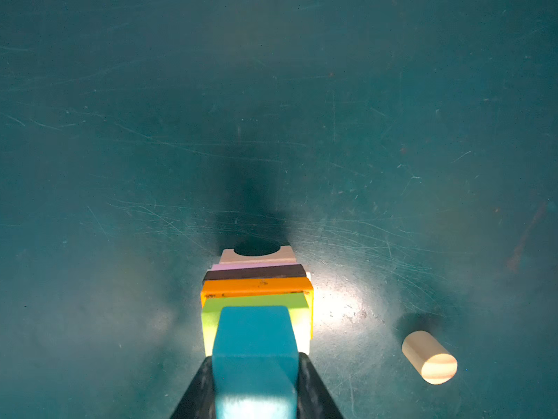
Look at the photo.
Input: How far off is the surface at [150, 74] from whoever took this picture?
Output: About 0.171 metres.
Input: depth from camera for the teal wooden cube seen at [255, 338]
Output: About 0.084 metres.
Input: Work out how much farther the surface at [498, 192] lies from the camera than the surface at [290, 85] does.
Output: About 0.033 metres.
Input: How far is the surface at [290, 85] away from the surface at [418, 223]?
Output: About 0.150 metres.
Input: What's the distance from my viewpoint to the surface at [304, 213]?
Output: About 0.203 metres.
Input: Straight-line distance, the surface at [450, 144] to the teal wooden cube seen at [255, 338]?
Output: About 0.206 metres.
Input: camera to the surface at [450, 144] distance pls
Output: About 0.204 metres.
